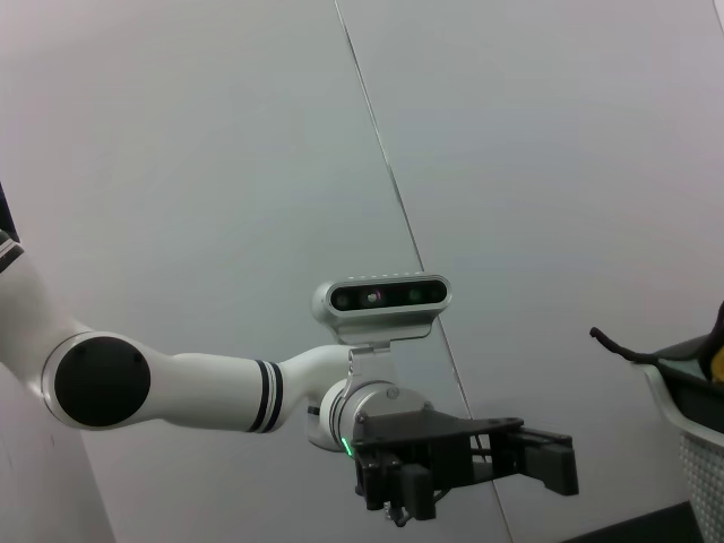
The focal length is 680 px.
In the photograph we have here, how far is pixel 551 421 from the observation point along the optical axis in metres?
0.754

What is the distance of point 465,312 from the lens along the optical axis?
75.5cm

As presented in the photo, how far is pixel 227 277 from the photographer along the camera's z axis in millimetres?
737

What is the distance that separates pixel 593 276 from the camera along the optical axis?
76.8 cm

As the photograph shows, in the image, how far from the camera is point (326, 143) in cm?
74.9

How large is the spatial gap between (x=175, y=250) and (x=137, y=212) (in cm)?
5.7

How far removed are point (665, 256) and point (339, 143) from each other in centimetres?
38.6

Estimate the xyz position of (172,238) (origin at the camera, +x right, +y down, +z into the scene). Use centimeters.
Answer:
(-21.1, -3.8, 73.5)

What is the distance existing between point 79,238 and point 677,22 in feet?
2.322

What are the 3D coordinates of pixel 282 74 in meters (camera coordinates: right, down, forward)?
(-0.095, -0.217, 0.748)

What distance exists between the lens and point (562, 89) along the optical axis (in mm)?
775

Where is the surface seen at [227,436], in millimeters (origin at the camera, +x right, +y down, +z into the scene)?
(-151, 173, 732)

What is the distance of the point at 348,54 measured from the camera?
2.474 feet

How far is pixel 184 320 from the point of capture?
2.400 ft

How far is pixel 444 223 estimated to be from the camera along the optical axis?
0.758m

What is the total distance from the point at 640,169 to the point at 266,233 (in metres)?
0.426

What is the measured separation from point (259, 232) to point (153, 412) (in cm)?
30.9

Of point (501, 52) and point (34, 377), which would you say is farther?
point (501, 52)

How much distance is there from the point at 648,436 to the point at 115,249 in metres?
0.612

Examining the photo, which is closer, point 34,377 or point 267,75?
point 34,377
